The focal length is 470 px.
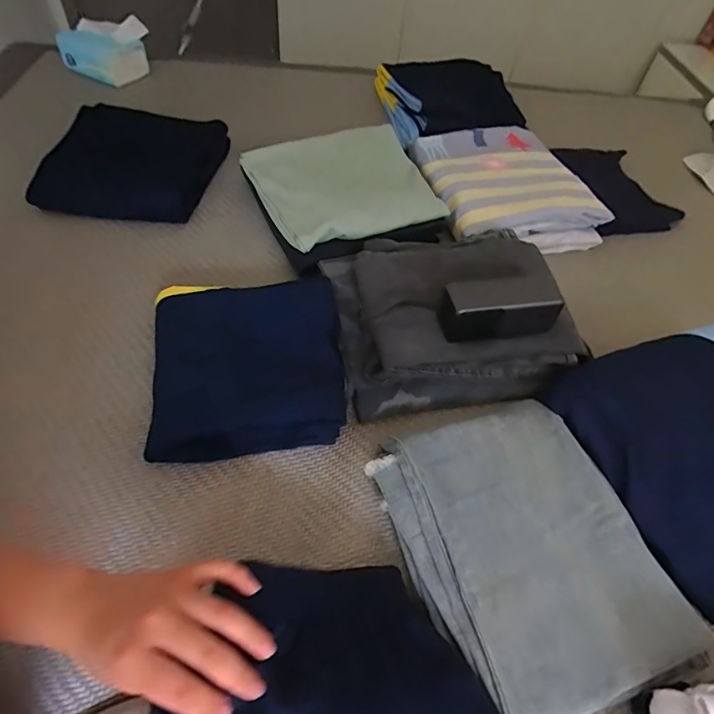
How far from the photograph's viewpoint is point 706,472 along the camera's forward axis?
454 millimetres

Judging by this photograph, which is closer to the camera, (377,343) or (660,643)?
(660,643)

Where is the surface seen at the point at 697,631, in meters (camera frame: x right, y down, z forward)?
(0.286, 0.231, 0.394)

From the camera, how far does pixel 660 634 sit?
39.2cm

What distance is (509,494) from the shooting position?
45.1cm

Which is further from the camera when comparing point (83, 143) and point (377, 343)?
point (83, 143)

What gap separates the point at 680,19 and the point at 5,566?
2.161 m

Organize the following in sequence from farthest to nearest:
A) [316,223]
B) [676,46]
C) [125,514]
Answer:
[676,46], [316,223], [125,514]

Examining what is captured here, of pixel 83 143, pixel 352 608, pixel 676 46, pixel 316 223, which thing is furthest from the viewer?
pixel 676 46

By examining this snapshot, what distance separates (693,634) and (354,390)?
0.366 meters

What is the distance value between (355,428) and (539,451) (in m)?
0.195

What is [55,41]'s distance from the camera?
3.185 ft

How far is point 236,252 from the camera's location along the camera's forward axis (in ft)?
2.222

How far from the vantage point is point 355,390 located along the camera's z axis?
20.21 inches

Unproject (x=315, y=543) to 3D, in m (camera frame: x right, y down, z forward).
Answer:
(-0.040, 0.179, 0.451)

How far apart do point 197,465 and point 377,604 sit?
0.758 feet

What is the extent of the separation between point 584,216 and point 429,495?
53.9 cm

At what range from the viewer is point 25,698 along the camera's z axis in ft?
1.265

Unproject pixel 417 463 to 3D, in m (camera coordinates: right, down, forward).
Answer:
(0.059, 0.103, 0.455)

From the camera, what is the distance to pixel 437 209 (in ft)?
2.340

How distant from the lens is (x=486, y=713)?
1.083 ft

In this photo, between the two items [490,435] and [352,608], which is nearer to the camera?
[352,608]

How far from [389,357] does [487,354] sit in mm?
116
